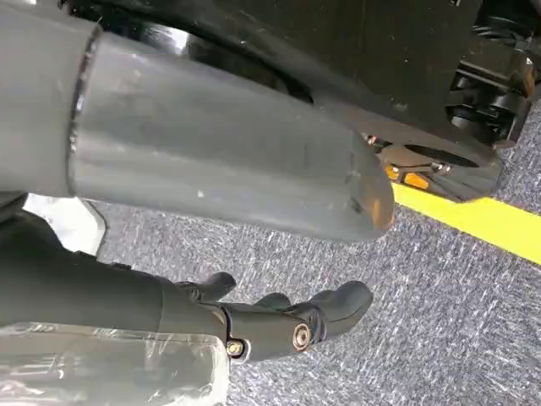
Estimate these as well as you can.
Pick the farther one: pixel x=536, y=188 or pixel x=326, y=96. pixel x=536, y=188
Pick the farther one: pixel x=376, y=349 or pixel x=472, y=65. pixel x=376, y=349
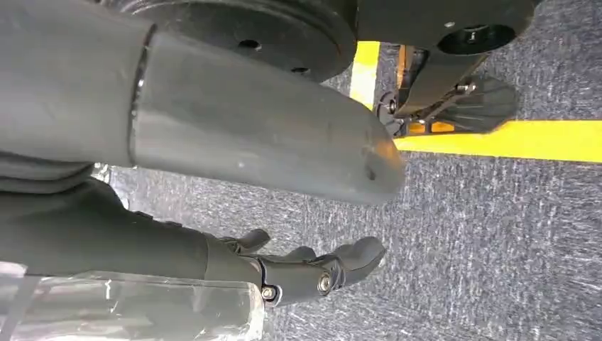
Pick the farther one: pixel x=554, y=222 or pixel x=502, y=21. pixel x=554, y=222
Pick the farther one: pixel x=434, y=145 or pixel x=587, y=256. pixel x=434, y=145
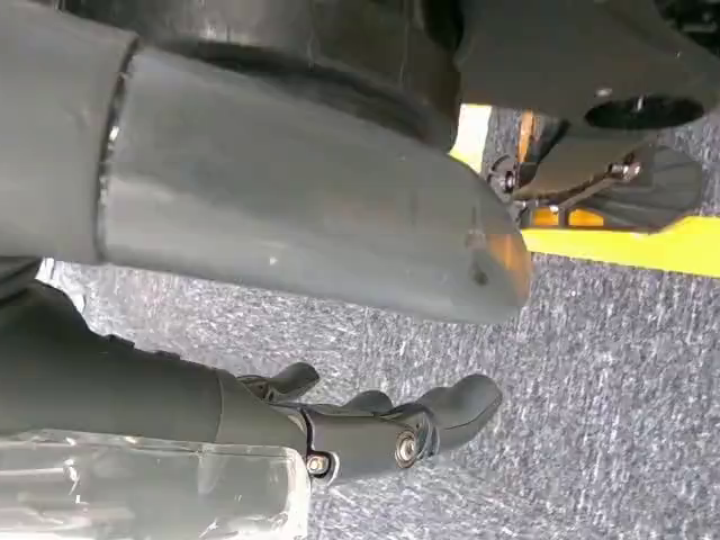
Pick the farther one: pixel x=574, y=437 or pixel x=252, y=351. pixel x=252, y=351
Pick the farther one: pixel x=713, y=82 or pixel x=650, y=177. pixel x=650, y=177
